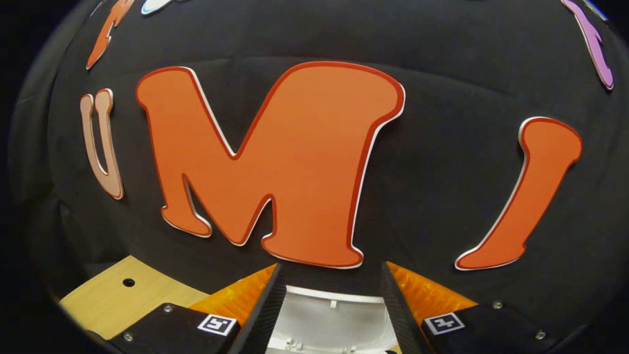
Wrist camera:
Operator: Range to the spot at pixel x=164, y=260? In centimeters, please.
Robot: about 45.8 cm
Operator: Am I right that the spot at pixel x=454, y=285 is closer to the camera than the spot at pixel x=385, y=39, or not? Yes or no?
Robot: no
Operator: how far apart the spot at pixel x=385, y=39 and the spot at pixel x=454, y=285
In centimeters, please.
Robot: about 42.7 cm
Operator: Which would the camera see as farther away: the spot at pixel x=257, y=125 or the spot at pixel x=404, y=101?
Robot: the spot at pixel x=257, y=125
Operator: how far away is the spot at pixel x=443, y=16 from the camera in this shot
In centimeters, please.
Robot: about 14.4 cm
Operator: How far is the spot at pixel x=404, y=101 to the spot at pixel x=409, y=175? In centimeters, please.
Robot: about 8.7 cm
Operator: Need depth of the spot at pixel x=409, y=175 from the camera. In centimeters, please.
Robot: about 21.9 cm
